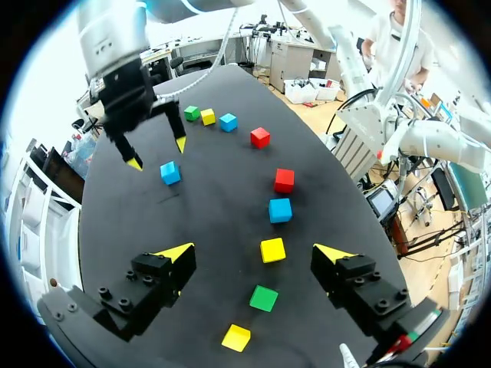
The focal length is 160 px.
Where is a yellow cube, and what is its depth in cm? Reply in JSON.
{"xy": [273, 249], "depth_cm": 21.4}
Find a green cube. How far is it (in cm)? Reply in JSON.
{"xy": [264, 297], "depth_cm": 18.0}
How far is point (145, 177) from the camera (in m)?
0.306
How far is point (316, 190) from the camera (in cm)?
29.6
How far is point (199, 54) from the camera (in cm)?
190.6
